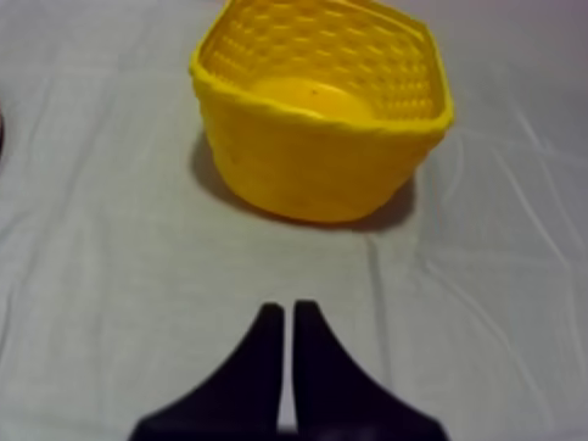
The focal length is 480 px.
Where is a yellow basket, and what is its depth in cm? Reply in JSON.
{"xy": [320, 82], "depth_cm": 46.5}
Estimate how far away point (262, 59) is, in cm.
43.8
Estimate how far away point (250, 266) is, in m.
0.316
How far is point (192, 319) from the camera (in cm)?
28.1
